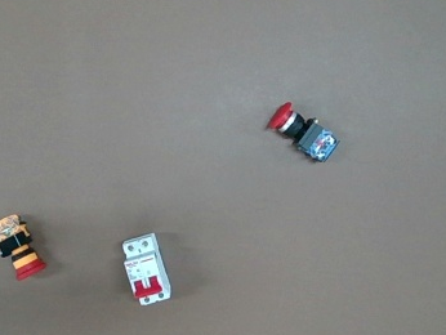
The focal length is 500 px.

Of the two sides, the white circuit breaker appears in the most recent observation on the left.
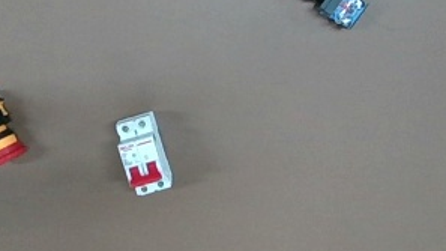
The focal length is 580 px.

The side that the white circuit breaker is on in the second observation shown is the left.
